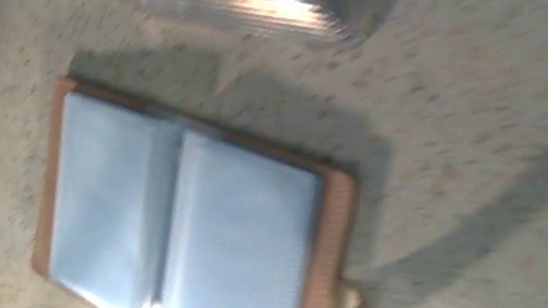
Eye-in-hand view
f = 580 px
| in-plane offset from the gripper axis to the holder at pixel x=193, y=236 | Left 32 millimetres, then down 91 millimetres. |
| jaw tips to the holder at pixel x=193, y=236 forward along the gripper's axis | 112 millimetres. |
